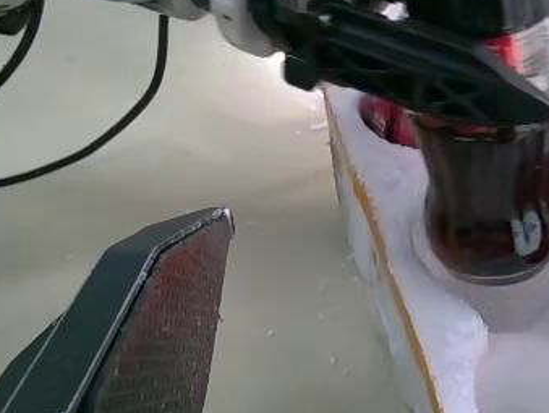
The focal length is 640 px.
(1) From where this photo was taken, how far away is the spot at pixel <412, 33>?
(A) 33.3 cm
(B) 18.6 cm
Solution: B
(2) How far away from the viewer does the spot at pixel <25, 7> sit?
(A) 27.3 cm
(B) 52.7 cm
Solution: A
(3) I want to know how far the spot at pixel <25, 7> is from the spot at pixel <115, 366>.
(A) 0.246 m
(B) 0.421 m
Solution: A
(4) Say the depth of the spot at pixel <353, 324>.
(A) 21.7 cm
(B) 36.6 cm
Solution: B
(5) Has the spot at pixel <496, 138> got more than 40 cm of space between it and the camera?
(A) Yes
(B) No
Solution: B
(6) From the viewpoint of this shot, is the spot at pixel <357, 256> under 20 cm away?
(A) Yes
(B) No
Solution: B
